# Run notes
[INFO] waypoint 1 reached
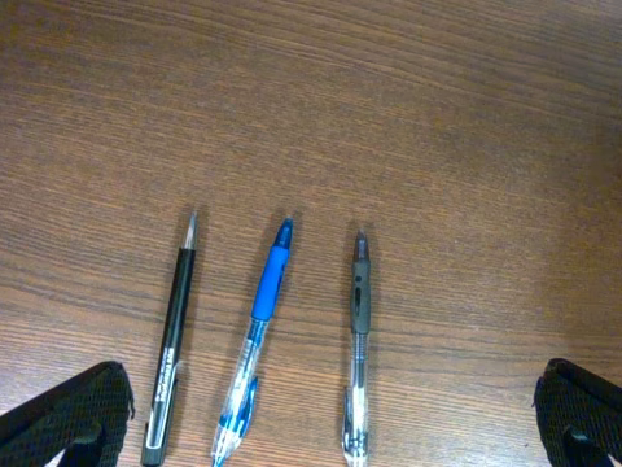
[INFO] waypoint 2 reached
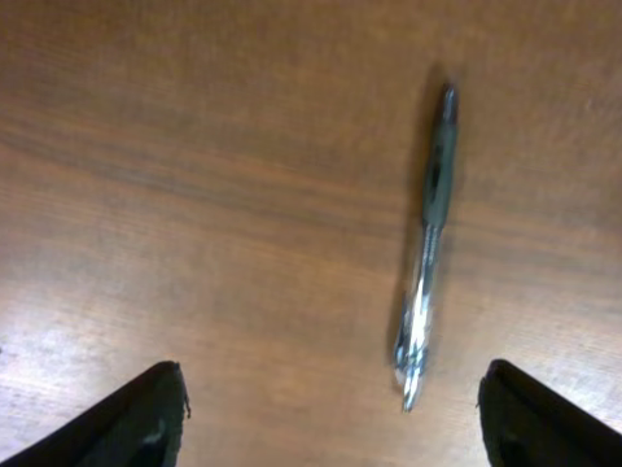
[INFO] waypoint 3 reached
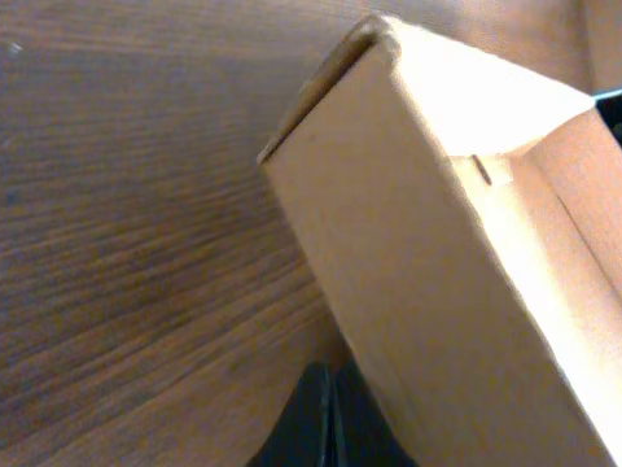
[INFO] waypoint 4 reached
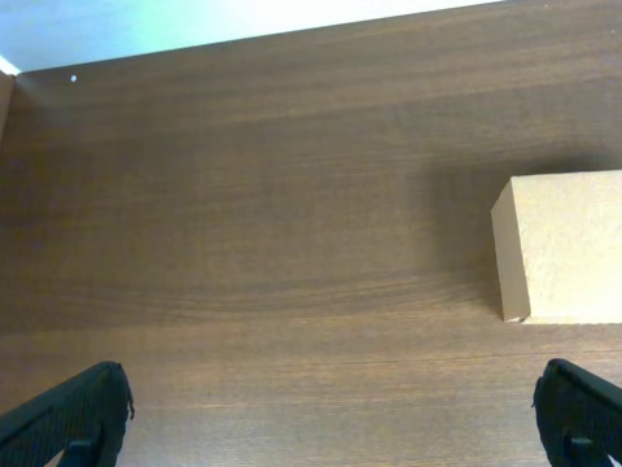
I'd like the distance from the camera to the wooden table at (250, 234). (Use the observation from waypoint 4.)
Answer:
54.6cm
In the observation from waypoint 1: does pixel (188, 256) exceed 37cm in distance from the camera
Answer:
no
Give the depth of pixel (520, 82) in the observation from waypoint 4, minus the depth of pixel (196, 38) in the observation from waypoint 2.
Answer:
37.2cm
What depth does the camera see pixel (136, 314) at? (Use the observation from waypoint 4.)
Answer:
54.3cm
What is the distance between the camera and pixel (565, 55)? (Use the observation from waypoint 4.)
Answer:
53.8cm
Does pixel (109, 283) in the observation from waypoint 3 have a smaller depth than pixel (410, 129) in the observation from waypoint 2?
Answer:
yes
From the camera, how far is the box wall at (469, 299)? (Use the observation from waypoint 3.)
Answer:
8.3cm
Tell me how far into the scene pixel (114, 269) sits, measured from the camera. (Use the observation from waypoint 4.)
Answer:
56.9cm
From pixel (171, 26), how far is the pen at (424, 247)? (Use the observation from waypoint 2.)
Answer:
13.3cm
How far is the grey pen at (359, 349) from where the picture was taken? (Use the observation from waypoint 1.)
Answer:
23.5cm
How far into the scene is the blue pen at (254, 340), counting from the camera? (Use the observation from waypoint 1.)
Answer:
23.2cm
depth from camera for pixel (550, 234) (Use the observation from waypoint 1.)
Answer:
24.5cm
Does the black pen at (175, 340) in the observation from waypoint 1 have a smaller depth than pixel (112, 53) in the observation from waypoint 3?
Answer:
no
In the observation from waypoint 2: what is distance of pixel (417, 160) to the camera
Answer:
16.9cm
